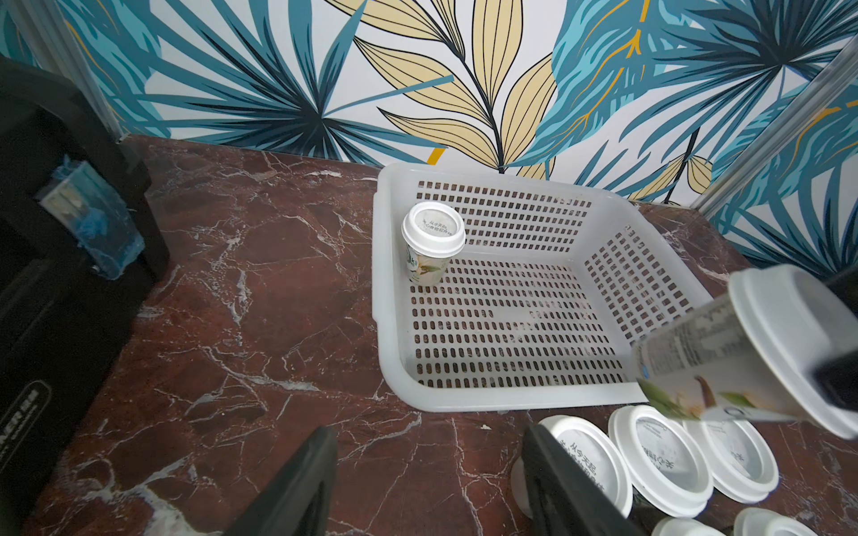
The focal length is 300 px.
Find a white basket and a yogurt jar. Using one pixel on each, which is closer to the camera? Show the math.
White basket: pixel (567, 278), depth ~ 44.3 cm
Yogurt jar: pixel (433, 224), depth ~ 34.7 cm
Comparison: 34.7 < 44.3
Answer: yogurt jar
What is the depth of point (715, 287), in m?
0.522
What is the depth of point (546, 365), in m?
0.342
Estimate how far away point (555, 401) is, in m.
0.207
